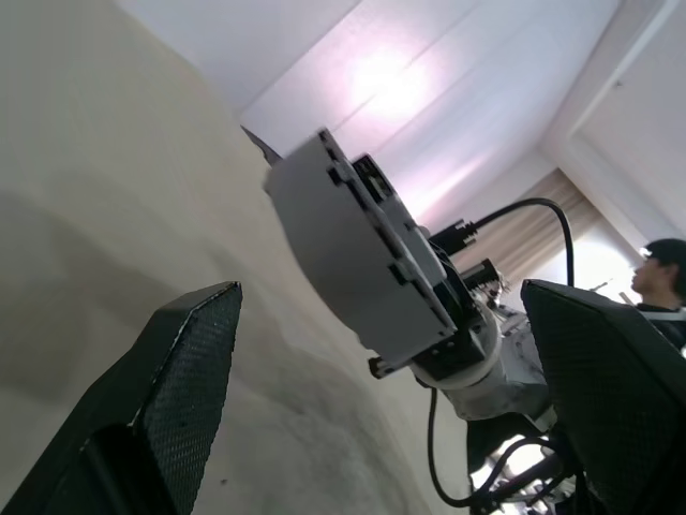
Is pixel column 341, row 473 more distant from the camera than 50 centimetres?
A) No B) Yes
A
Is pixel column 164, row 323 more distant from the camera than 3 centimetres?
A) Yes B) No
A
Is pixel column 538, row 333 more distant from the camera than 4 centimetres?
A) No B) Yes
B
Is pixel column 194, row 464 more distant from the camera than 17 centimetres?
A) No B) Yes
A
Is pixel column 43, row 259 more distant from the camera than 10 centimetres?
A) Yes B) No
A
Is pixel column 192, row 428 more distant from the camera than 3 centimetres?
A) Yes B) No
A
